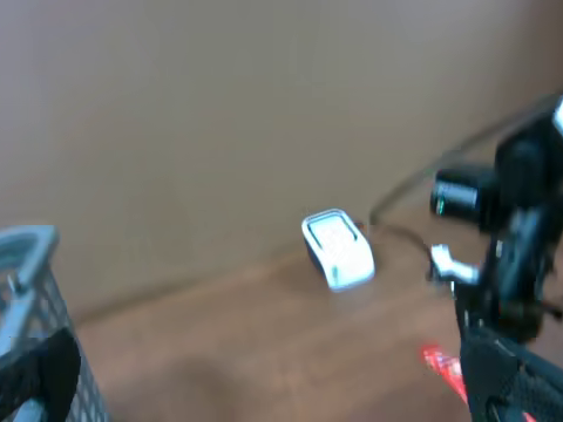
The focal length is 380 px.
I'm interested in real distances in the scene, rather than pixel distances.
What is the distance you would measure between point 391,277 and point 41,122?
623 mm

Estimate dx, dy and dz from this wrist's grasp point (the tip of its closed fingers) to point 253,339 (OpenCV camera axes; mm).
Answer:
(-40, 166, 495)

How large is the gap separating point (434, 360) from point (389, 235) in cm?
33.3

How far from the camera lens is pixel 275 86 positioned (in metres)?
0.68

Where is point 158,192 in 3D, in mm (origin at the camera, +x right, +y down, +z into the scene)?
(-222, -33, 682)

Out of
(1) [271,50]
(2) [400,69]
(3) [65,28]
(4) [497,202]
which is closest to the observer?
(4) [497,202]

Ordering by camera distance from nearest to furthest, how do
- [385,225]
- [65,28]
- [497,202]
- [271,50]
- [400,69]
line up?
[497,202], [65,28], [271,50], [400,69], [385,225]

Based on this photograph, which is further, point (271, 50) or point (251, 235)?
point (251, 235)

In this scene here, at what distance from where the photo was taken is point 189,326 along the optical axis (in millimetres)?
653

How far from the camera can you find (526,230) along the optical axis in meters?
0.36

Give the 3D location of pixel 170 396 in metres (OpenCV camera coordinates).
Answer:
(-0.154, 0.258, 0.522)

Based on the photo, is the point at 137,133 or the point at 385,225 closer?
the point at 137,133

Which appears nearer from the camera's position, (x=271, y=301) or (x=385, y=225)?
(x=271, y=301)

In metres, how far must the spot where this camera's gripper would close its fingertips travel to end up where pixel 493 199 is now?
0.38

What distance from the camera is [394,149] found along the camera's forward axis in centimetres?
79.2

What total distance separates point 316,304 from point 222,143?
0.33m

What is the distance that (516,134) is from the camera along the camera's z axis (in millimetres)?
340

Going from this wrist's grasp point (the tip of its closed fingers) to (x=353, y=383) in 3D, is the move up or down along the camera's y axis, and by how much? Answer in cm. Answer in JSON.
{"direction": "down", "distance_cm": 18.3}

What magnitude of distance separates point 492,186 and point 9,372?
0.42m

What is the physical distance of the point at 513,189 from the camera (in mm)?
351

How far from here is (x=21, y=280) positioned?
0.32 metres

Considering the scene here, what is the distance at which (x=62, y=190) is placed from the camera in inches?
24.93

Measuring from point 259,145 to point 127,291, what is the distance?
380 millimetres

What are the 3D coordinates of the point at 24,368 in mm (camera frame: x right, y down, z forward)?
(-51, 31, 73)

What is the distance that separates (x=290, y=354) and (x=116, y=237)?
37.9 cm

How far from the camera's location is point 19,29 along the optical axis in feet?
1.77

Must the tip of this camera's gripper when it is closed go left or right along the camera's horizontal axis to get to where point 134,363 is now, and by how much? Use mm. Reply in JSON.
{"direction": "left", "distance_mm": 232}
